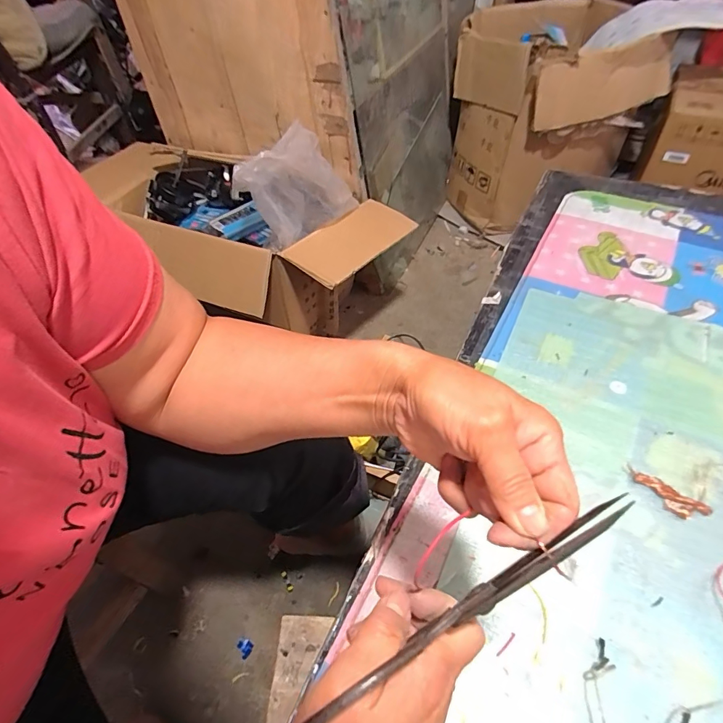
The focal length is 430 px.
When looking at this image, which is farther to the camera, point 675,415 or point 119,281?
point 675,415

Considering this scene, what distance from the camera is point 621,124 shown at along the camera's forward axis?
3.300 ft

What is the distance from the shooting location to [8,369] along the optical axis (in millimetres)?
200

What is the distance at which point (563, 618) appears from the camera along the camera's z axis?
397 millimetres

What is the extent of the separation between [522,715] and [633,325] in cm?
50.9

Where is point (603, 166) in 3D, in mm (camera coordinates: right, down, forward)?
(627, -506, 1114)

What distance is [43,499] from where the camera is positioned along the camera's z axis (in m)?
0.239

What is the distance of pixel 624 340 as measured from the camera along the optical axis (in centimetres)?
60.7

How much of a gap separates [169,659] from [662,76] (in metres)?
1.502

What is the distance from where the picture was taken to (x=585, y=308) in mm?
654

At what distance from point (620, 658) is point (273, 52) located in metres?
0.993

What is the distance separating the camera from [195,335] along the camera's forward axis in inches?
12.39

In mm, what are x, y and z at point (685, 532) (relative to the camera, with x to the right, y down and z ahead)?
(332, 175, 439)

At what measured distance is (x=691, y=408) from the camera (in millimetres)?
525

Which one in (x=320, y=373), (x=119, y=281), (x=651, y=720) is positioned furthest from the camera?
(x=651, y=720)

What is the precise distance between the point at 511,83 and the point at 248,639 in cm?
124.4

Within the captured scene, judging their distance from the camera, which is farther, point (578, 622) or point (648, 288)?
point (648, 288)

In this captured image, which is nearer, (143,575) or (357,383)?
(357,383)

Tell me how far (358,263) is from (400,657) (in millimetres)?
642

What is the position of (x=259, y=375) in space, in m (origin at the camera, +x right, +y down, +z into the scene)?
(-0.071, 0.009, 0.299)

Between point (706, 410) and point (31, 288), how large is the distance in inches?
26.22

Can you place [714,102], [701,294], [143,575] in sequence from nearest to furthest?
1. [143,575]
2. [701,294]
3. [714,102]

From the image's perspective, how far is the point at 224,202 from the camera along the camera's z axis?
944mm
